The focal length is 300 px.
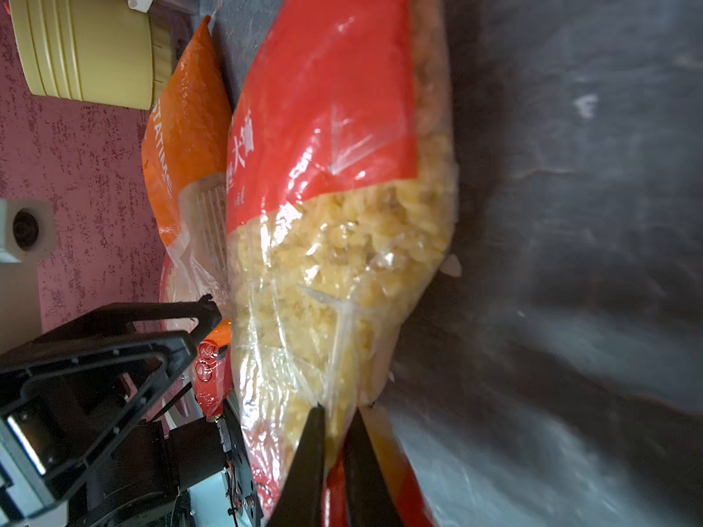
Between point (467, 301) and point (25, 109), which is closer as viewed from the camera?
point (467, 301)

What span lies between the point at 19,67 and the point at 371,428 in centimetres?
62.8

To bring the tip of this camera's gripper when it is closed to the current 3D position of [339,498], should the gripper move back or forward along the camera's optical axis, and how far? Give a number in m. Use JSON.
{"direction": "back", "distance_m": 0.017}

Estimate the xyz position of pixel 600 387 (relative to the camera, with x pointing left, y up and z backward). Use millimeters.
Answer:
(-69, -32, -90)

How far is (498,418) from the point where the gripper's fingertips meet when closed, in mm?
64

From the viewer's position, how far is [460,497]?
0.129 metres

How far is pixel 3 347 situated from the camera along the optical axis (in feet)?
0.452

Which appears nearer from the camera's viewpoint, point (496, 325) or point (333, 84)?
point (333, 84)

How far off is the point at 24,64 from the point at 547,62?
1.407ft

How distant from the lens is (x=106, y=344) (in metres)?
0.130

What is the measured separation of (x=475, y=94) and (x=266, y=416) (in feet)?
0.434

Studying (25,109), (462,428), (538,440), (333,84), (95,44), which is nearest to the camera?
(333,84)

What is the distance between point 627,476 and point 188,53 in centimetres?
36.6

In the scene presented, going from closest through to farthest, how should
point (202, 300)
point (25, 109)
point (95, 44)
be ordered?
point (202, 300)
point (95, 44)
point (25, 109)

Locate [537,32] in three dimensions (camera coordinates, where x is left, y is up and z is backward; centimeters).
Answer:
(-5.4, 6.3, -9.0)

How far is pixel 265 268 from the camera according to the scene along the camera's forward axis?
0.344 feet

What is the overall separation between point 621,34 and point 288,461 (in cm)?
14.8

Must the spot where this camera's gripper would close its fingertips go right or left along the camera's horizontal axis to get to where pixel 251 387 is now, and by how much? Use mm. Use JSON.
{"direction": "left", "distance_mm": 32}

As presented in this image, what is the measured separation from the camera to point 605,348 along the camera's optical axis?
0.287 feet

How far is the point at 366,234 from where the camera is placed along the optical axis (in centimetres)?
7.7

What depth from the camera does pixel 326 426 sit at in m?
0.085

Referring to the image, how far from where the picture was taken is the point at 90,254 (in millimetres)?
471

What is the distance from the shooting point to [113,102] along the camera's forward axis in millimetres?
328

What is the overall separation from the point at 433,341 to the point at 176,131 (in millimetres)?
263

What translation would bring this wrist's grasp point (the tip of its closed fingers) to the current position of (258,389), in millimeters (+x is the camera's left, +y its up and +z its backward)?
(29, 2, -20)

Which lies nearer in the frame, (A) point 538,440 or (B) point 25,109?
(A) point 538,440

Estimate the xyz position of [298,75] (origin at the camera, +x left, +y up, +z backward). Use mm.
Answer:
(15, 50, -82)
